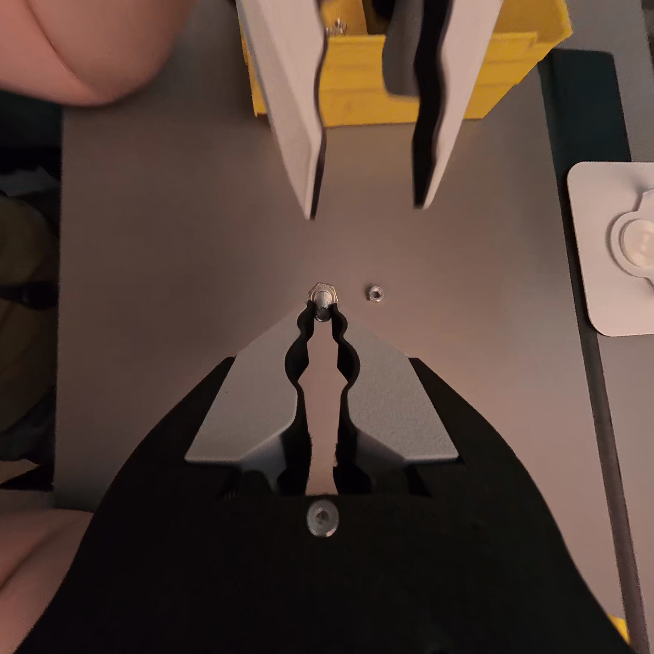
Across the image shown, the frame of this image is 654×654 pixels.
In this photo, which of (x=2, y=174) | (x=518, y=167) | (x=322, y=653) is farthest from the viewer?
(x=2, y=174)

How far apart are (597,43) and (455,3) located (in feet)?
1.76

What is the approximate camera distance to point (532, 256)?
0.34 m

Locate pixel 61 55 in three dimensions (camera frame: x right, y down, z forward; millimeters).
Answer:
(-230, -236, 238)

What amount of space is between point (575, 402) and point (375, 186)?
34.9cm

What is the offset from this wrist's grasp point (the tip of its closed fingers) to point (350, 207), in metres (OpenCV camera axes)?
(0.028, -0.125, 0.167)

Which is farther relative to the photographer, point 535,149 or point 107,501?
point 535,149

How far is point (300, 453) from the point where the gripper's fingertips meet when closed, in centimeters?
19.8

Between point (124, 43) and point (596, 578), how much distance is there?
708mm

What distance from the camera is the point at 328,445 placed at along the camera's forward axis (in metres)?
0.29

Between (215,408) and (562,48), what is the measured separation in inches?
24.14

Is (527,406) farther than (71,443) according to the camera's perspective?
Yes

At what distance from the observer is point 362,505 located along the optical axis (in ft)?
0.17

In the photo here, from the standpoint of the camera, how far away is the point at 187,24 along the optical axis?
318mm

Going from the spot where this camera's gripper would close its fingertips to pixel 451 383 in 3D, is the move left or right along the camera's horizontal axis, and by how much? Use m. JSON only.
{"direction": "right", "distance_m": 0.142}

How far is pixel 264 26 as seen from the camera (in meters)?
0.08

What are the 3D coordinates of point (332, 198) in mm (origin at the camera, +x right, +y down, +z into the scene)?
(7, -148, 318)

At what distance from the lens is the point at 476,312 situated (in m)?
0.32

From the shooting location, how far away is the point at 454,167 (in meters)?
0.34

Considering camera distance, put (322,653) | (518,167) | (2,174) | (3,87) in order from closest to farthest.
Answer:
(322,653)
(3,87)
(518,167)
(2,174)

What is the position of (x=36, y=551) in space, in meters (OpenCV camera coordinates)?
(-0.209, 0.162, 0.198)

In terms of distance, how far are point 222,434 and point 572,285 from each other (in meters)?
0.44

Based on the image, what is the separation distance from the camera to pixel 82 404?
0.877 ft

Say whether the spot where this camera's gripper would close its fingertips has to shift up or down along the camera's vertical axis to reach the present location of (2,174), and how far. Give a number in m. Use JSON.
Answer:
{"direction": "up", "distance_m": 0.268}

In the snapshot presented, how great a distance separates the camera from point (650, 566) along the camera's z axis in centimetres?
31.3

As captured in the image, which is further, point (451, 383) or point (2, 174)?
point (2, 174)

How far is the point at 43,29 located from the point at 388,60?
0.30 metres
